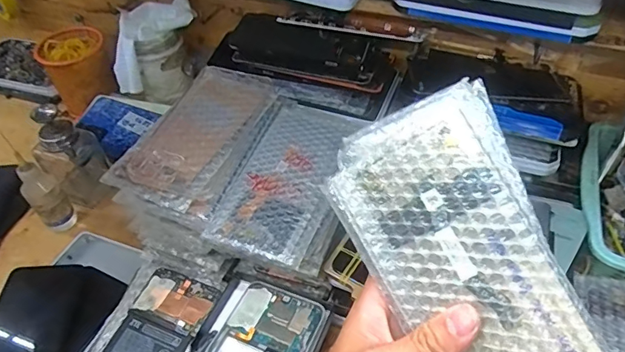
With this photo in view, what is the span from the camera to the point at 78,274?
0.46 meters

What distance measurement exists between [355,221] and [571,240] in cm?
25.8

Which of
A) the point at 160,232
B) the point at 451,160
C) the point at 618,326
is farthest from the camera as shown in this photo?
the point at 160,232

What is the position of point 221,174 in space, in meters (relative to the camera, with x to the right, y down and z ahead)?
(-0.080, -0.002, 0.418)

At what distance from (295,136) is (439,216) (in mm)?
222

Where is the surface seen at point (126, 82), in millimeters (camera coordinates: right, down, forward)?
(-234, -118, 595)

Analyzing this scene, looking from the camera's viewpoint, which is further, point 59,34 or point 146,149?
point 59,34

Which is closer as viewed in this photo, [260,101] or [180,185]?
[180,185]

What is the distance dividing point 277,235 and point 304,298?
0.08 metres

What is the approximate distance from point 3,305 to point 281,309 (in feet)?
0.84

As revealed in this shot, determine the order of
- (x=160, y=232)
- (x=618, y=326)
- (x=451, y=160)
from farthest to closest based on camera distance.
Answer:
1. (x=160, y=232)
2. (x=618, y=326)
3. (x=451, y=160)

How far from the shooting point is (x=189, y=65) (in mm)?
605

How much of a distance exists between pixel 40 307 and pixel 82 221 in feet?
0.40

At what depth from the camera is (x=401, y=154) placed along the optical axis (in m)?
0.27

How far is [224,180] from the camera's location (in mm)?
417

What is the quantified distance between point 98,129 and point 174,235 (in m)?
0.20

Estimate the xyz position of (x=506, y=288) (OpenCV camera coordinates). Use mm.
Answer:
(102, 59, 246)

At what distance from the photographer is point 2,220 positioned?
52.4 cm

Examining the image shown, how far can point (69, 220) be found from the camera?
0.52m

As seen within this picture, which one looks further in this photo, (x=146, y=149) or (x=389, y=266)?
(x=146, y=149)

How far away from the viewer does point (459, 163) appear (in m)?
0.26

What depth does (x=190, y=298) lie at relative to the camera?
1.402ft

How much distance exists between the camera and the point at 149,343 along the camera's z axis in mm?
398
